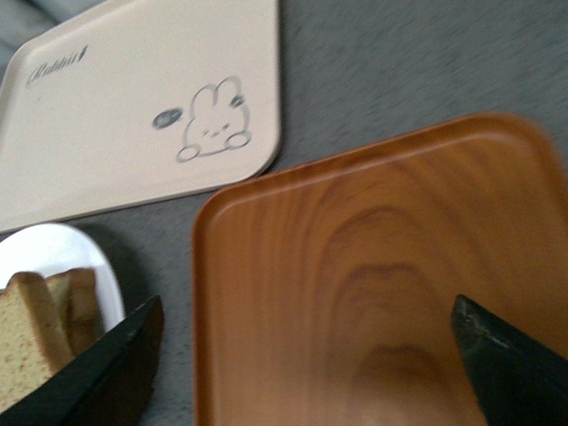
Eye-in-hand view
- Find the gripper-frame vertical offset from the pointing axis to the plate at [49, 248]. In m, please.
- 0.101m down.
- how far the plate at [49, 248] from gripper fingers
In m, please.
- Roughly 0.275m.
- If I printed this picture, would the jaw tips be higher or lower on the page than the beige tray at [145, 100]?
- Lower.
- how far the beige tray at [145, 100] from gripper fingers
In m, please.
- Roughly 0.314m.
